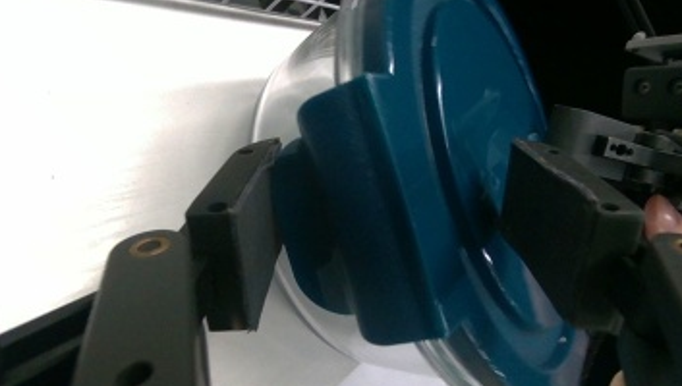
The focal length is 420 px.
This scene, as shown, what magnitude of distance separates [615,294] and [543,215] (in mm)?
22

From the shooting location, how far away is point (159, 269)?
69 millimetres

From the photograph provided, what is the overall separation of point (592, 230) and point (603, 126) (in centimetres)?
10.5

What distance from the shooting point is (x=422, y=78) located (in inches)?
4.32

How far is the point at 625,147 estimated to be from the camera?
158mm

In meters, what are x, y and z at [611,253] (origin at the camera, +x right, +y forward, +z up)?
(0.051, 0.075, -0.011)

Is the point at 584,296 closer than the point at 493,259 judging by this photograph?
Yes

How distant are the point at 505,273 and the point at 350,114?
0.230 feet

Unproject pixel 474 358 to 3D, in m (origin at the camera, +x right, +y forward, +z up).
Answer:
(0.033, 0.101, -0.040)

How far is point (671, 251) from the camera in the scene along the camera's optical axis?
6.3 centimetres

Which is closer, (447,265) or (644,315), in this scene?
(644,315)

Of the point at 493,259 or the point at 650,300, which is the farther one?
the point at 493,259

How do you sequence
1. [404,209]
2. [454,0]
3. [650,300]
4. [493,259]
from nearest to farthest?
[650,300] → [404,209] → [493,259] → [454,0]

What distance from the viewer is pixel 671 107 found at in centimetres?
21.2

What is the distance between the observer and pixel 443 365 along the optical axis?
106 millimetres

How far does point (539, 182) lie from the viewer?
92 millimetres

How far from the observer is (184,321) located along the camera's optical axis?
5.8cm

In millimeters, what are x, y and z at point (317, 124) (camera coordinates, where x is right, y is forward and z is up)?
(-5, 91, 15)

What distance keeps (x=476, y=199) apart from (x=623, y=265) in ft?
0.136

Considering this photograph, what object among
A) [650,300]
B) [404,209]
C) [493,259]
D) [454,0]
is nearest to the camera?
[650,300]

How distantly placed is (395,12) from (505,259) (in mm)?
78

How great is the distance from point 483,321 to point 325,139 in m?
0.061

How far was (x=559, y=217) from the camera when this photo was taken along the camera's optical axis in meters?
0.085
